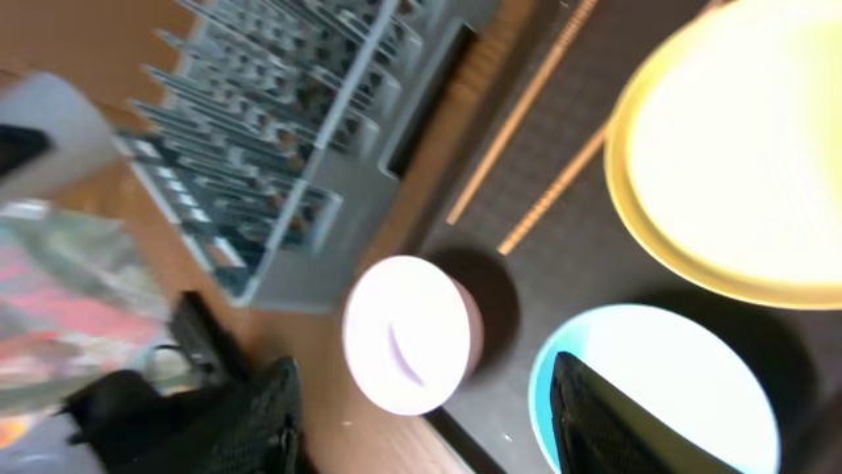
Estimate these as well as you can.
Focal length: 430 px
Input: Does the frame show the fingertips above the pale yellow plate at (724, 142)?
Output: No.
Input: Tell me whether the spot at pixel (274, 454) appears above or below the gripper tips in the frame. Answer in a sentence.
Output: The spot at pixel (274, 454) appears below the gripper tips in the frame.
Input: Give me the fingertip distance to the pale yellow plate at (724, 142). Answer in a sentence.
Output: Distance is 27.1 centimetres.
